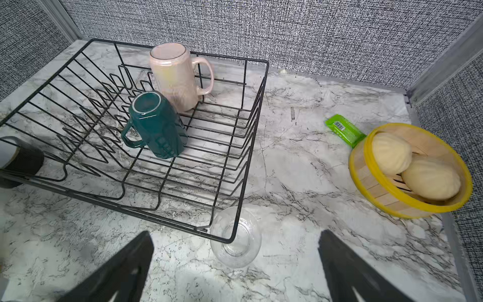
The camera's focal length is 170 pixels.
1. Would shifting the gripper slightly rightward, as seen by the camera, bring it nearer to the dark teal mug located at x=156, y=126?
no
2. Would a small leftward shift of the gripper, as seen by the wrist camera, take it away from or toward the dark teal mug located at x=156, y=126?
toward
